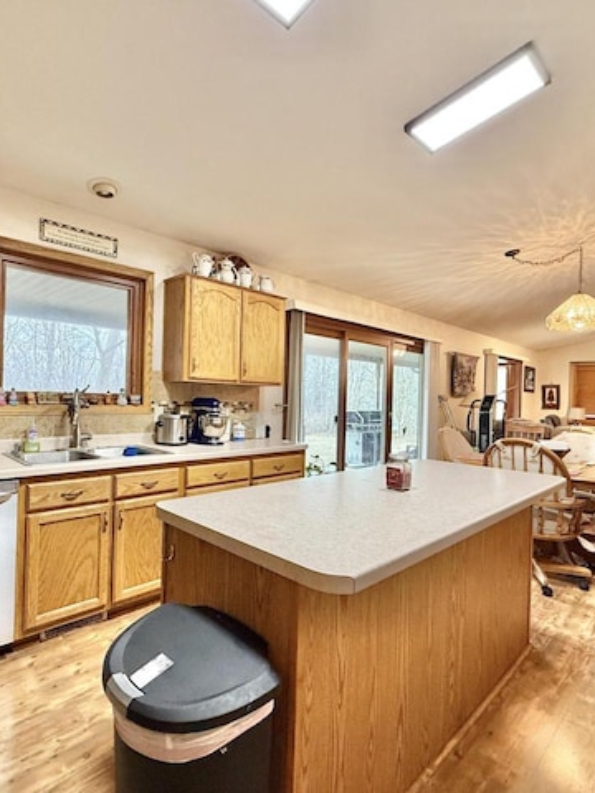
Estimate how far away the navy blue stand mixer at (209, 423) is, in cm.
320.9
